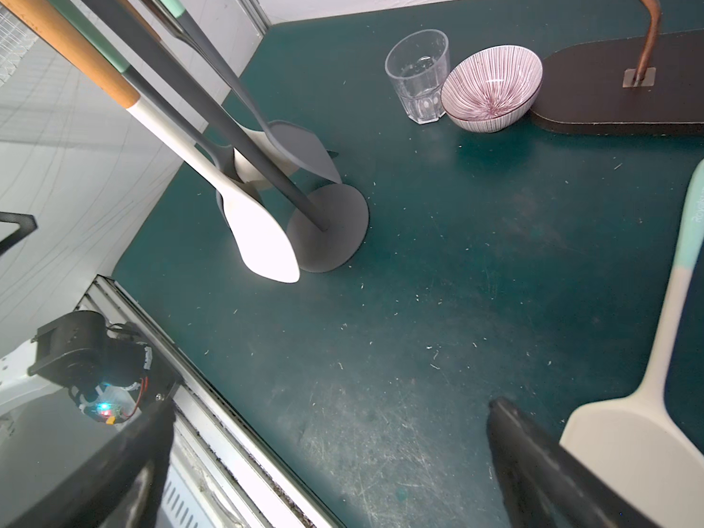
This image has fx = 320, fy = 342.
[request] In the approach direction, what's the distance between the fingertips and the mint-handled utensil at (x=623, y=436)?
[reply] ~9 centimeters.
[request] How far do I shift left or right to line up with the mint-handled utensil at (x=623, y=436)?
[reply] Right 22 centimeters.
